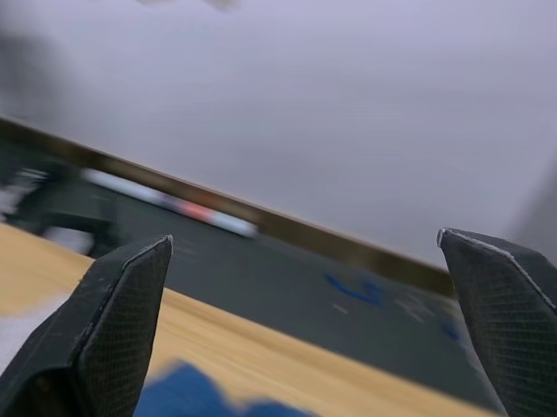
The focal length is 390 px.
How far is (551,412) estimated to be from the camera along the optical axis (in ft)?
0.210

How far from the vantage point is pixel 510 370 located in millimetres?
74

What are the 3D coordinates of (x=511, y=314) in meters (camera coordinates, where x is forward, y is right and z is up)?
(0.074, 0.045, -0.020)

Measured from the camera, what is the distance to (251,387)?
0.769 feet

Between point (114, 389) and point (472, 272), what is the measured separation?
0.079 metres

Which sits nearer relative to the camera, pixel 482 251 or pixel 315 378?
pixel 482 251

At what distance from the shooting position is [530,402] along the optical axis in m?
0.068

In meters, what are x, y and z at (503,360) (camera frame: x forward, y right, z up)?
(0.077, 0.045, -0.030)

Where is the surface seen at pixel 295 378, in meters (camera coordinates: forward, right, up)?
(0.244, 0.011, -0.107)

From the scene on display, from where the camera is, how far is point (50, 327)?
6.1 centimetres

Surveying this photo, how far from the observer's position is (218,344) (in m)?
0.255

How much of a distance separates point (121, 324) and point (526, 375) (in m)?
0.074

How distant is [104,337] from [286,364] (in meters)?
0.205

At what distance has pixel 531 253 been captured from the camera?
0.250ft

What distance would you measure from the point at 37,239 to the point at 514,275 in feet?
1.085

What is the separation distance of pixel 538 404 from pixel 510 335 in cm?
1.2

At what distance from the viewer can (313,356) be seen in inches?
10.20

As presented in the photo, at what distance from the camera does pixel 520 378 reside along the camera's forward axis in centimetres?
7.1
